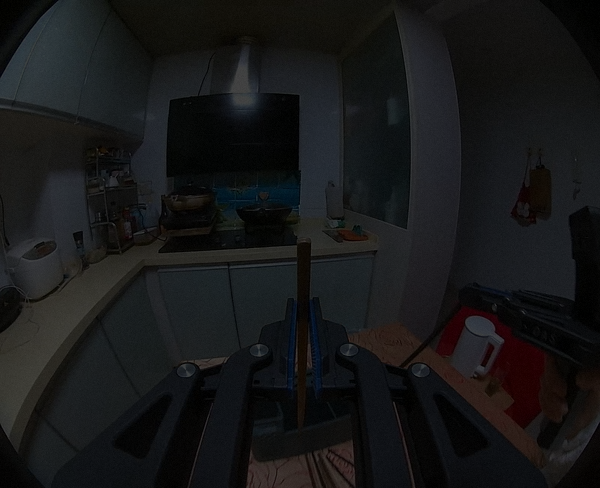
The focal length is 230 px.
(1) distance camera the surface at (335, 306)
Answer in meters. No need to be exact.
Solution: It's 1.2m away.
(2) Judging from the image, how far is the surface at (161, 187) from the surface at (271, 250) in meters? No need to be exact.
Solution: Roughly 1.0m.
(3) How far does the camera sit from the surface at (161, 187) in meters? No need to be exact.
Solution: Roughly 1.3m from the viewpoint.
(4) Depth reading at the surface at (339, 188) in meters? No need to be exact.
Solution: Estimated at 1.5m.
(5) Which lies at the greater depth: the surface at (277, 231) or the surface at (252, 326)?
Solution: That would be the surface at (277, 231).
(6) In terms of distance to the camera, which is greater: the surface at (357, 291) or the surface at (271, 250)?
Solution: I'd go with the surface at (357, 291).
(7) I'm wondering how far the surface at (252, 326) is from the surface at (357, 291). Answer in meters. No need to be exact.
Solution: About 0.6m.
